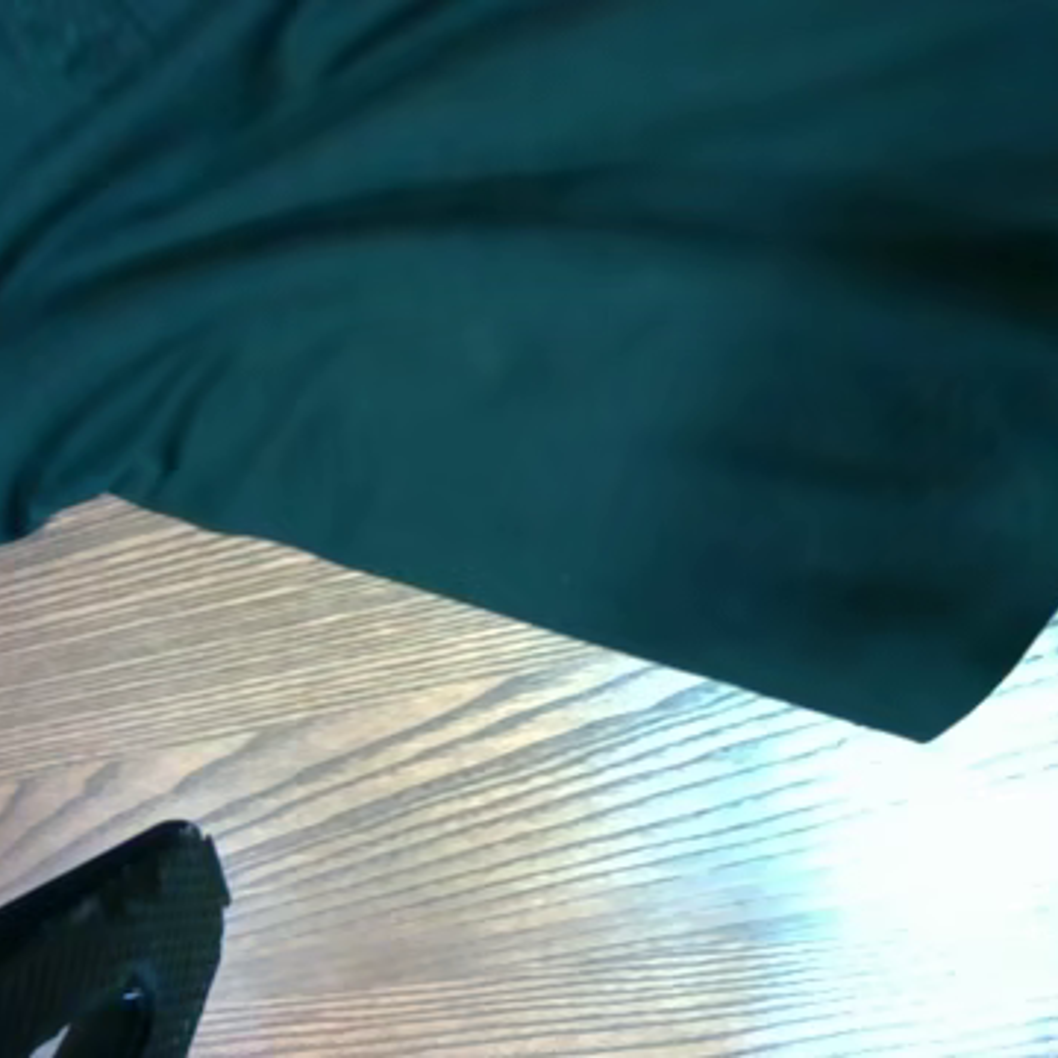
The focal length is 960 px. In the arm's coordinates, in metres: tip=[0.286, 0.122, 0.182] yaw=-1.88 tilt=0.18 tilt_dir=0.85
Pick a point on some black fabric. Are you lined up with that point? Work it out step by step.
Black fabric: at (715, 324)
Spot straight below the gripper: (779, 427)
Error right in the picture ~ -0.018 m
Error up in the picture ~ 0.028 m
Picture right, in the arm's axes = (cos(yaw), sin(yaw)) = (cos(-1.88), sin(-1.88)) = (-0.304, -0.953)
Picture up, in the arm's axes = (-sin(yaw), cos(yaw)) = (0.953, -0.304)
Move = error right * picture right + error up * picture up = -0.018 * (-0.304, -0.953) + 0.028 * (0.953, -0.304) = (0.032, 0.009) m
New position = tip + move = (0.286, 0.122) + (0.032, 0.009) = (0.318, 0.131) m
Length of the move = sqrt(0.032**2 + 0.009**2) = 0.033 m
Lined up (within 0.02 m)? 0.033 >= 0.02, so no
